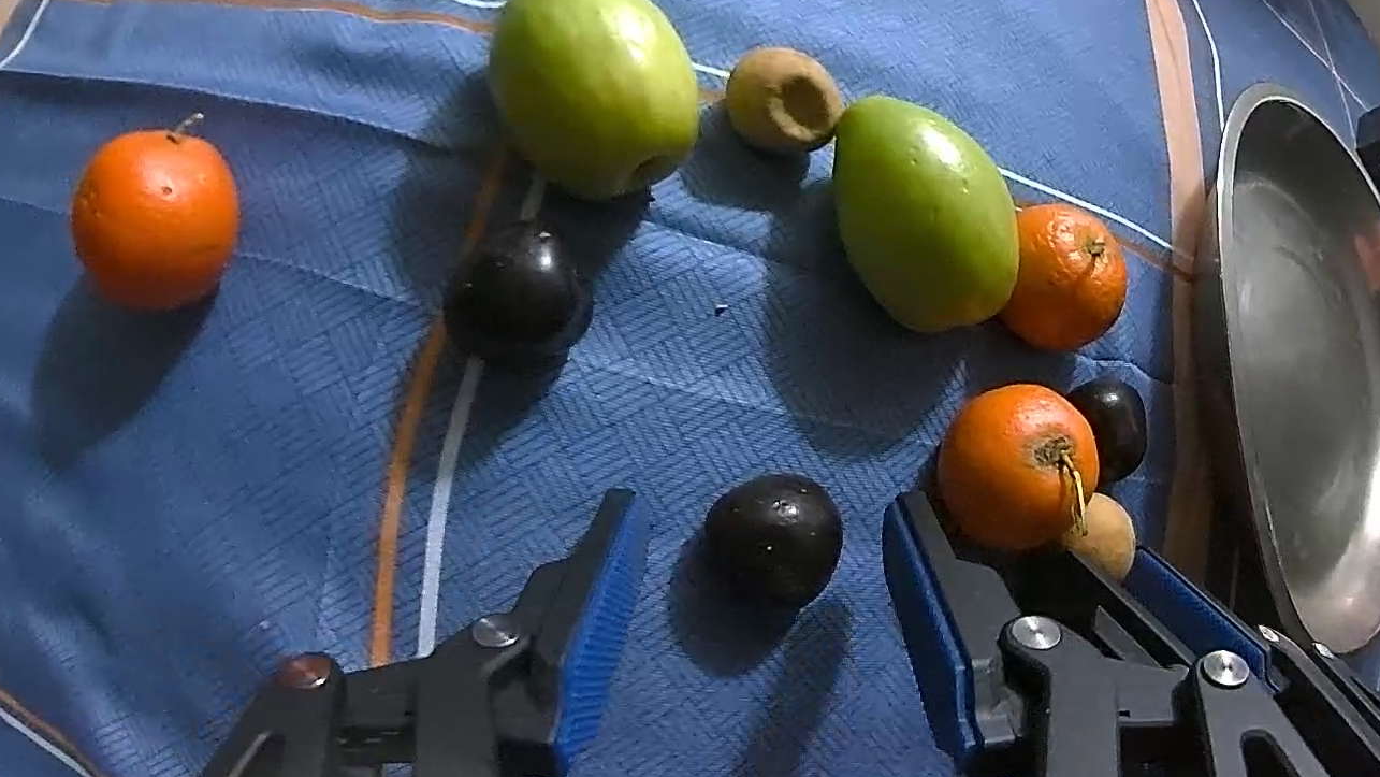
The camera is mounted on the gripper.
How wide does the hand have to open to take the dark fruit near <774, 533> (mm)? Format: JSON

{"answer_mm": 26}

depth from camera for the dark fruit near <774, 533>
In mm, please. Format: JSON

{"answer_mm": 113}

